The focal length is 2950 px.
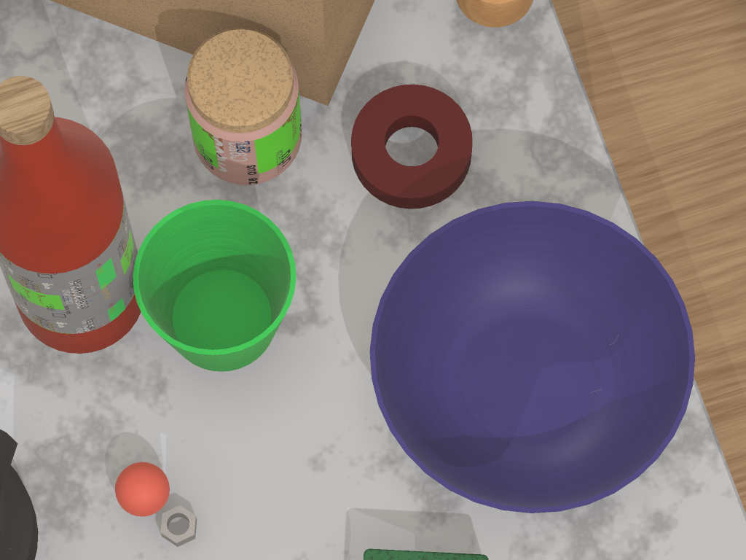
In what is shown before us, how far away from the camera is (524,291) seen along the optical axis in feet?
5.641

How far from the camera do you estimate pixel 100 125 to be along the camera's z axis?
1762mm

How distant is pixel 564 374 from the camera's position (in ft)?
5.606

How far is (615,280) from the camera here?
5.579ft

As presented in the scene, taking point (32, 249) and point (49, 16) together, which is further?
point (49, 16)

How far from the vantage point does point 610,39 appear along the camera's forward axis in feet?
8.718

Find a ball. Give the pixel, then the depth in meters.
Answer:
(142, 489), 1.662 meters

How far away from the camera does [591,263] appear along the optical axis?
1704mm

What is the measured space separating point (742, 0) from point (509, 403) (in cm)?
105.0

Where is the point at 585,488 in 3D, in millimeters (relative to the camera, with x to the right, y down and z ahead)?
(119, 117, 1656)

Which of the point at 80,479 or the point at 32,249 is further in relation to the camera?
the point at 80,479

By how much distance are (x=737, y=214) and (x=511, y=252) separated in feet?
3.052

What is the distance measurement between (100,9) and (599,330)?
1.165ft

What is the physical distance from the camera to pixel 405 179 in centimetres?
173.0

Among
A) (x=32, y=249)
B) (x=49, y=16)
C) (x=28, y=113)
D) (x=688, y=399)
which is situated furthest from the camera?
(x=49, y=16)

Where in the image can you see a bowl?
[532, 356]

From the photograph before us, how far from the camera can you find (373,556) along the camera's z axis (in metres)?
1.647

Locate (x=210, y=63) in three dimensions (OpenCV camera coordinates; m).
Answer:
(-0.092, -0.123, 1.668)

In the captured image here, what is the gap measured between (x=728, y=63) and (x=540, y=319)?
3.218 feet
